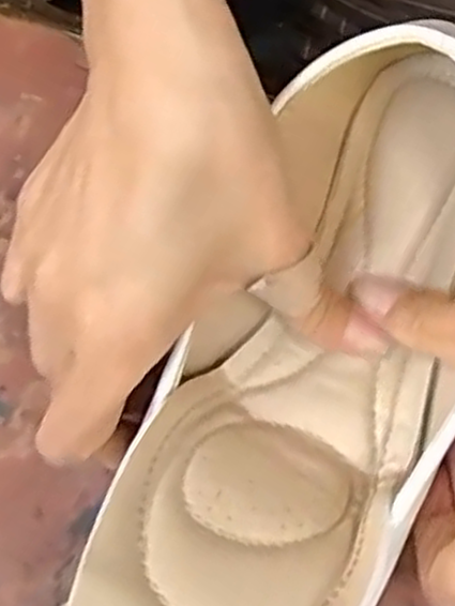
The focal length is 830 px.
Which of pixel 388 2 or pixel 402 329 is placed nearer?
pixel 402 329

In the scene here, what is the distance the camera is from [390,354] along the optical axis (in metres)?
0.273

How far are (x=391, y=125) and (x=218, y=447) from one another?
0.122 meters

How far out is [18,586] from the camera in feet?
0.958

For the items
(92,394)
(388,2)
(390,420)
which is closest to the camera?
(92,394)

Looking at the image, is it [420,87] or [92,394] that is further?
[420,87]

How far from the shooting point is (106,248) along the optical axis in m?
0.229

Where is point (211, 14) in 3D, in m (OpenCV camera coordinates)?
(-0.005, -0.079, 0.219)

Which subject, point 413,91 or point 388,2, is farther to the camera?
point 388,2

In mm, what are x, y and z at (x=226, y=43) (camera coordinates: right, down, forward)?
(0, -71, 220)

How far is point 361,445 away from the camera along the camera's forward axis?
0.267m

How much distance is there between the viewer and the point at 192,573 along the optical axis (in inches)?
8.77

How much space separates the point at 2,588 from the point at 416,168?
0.191 meters

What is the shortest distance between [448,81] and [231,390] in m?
0.129

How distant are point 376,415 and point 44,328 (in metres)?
0.106

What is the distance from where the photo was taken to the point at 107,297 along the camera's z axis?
22.9 cm

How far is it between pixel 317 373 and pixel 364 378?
15 millimetres

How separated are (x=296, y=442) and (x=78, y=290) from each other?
0.082 meters

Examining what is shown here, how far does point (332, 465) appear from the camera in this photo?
26.3 centimetres

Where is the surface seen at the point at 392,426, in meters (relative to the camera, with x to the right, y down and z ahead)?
(0.052, 0.038, 0.268)

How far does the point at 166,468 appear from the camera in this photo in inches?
9.40

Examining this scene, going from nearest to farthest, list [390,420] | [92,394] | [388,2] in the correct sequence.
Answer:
[92,394]
[390,420]
[388,2]

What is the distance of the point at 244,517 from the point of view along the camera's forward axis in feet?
0.773
